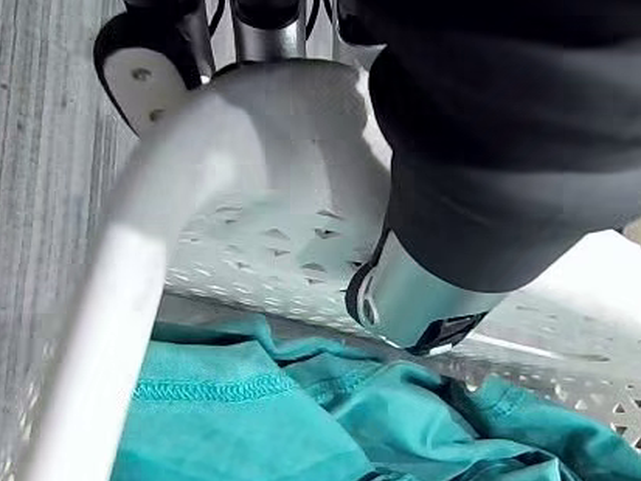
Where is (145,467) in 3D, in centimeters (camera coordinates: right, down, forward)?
(-5.1, 6.7, 15.2)

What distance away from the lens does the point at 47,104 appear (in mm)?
643

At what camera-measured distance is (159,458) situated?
15.4 centimetres

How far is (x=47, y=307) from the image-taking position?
63.9 cm

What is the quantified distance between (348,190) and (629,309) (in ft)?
0.31

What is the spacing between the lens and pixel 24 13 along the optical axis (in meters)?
0.62

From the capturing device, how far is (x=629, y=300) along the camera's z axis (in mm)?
124

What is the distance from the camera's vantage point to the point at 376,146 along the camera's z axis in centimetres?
9.0

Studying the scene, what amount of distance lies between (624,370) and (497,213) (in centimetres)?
17.2

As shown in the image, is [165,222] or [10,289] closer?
[165,222]

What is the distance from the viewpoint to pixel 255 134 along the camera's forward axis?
8.8 centimetres

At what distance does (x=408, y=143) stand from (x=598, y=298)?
0.294 feet

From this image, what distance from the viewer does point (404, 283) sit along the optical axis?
9.3cm

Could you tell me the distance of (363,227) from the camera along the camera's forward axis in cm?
9.8

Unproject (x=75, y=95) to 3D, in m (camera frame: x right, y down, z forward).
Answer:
(-0.330, -0.199, 0.669)

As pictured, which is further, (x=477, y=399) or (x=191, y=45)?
(x=477, y=399)

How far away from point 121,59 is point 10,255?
61.0 centimetres

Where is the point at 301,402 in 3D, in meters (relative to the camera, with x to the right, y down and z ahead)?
(-0.006, 0.056, 0.169)

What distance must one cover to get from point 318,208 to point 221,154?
0.84 inches

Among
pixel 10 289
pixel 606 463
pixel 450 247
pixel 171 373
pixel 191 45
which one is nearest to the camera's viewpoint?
pixel 450 247

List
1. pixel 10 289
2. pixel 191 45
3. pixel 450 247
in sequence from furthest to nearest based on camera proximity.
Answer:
pixel 10 289 → pixel 191 45 → pixel 450 247

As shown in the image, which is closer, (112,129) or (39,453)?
(39,453)
